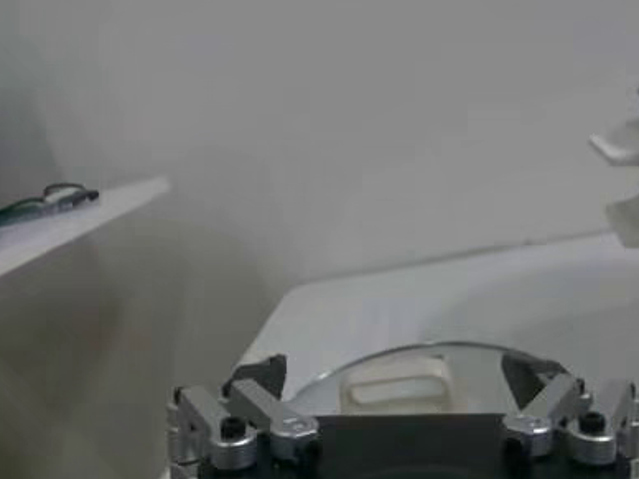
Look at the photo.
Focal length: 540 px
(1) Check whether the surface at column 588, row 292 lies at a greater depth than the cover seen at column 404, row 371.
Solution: Yes.
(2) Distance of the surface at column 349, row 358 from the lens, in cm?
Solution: 56.8 cm.
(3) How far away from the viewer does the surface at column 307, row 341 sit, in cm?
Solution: 62.8 cm.
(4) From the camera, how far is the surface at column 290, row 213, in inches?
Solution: 30.9 in.
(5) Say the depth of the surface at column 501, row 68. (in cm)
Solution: 65.8 cm.
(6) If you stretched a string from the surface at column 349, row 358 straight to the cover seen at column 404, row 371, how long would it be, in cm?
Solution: 17.8 cm.
